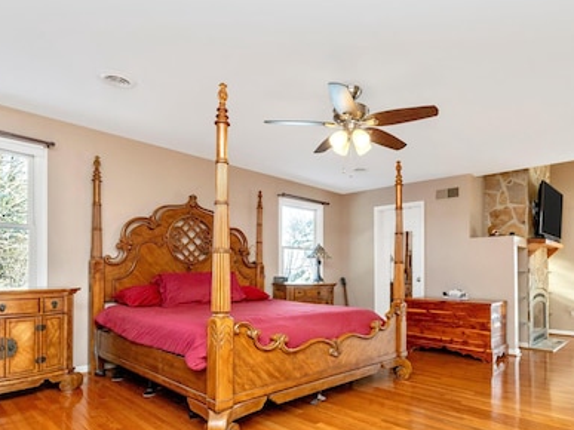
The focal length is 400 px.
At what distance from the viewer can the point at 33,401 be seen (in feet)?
11.1

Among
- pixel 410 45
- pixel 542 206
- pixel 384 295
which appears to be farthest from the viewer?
pixel 384 295

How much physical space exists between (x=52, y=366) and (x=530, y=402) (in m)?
4.04

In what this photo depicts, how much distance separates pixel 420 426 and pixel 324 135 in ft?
9.42

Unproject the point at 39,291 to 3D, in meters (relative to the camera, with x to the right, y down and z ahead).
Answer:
(-2.03, 0.67, 3.58)

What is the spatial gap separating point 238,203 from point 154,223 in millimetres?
1210

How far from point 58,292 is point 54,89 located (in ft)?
5.43

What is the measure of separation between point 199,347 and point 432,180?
4.61 m

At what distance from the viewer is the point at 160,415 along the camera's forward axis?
2.94 m

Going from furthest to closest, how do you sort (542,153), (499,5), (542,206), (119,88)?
(542,206) → (542,153) → (119,88) → (499,5)

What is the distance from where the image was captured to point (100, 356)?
412 cm

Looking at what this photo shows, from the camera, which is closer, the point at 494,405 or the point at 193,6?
the point at 193,6

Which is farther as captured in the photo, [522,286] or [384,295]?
[384,295]

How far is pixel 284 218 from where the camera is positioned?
6.33 metres

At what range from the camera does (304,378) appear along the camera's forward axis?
2.97 meters

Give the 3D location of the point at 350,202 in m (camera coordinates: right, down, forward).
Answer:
(1.18, -0.18, 7.25)

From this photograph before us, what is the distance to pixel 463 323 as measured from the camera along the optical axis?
15.4 feet

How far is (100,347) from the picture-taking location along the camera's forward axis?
4.13 metres

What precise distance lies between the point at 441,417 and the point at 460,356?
2376 millimetres

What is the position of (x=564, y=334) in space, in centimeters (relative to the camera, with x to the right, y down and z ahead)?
(464, 199, 605)

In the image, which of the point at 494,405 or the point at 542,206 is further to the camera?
the point at 542,206

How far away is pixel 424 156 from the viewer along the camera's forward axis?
490 cm

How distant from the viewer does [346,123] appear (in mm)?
3065
